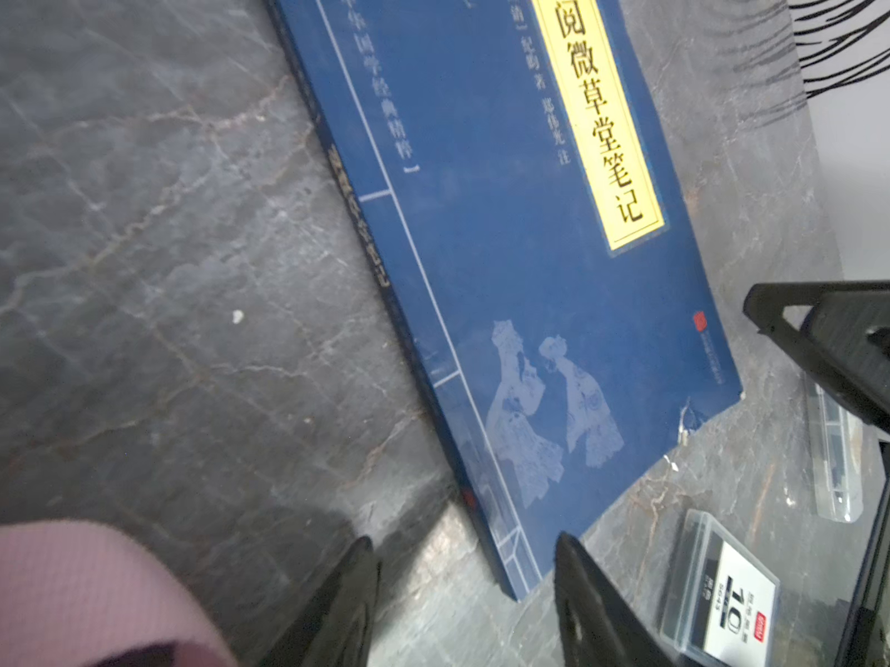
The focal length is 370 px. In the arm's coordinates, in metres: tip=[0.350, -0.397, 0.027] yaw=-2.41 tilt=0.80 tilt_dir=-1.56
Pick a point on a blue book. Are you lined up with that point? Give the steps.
Blue book: pixel (484, 114)
Spot straight below the gripper: (432, 533)
Offset right in the picture ≈ 0.011 m
Offset up in the picture ≈ 0.118 m
Picture right, in the arm's axes = (cos(yaw), sin(yaw)) = (cos(-2.41), sin(-2.41)) = (-0.744, -0.668)
Picture up, in the arm's axes = (-sin(yaw), cos(yaw)) = (0.668, -0.744)
Move = offset right × picture right + offset up × picture up = 0.011 × (-0.744, -0.668) + 0.118 × (0.668, -0.744) = (0.071, -0.095) m
Target = tip + move = (0.350, -0.397) + (0.071, -0.095) = (0.421, -0.492) m
Distance to move = √(0.071² + (-0.095)²) = 0.119 m
Lined up (within 0.02 m)? 0.119 ≥ 0.02, so no
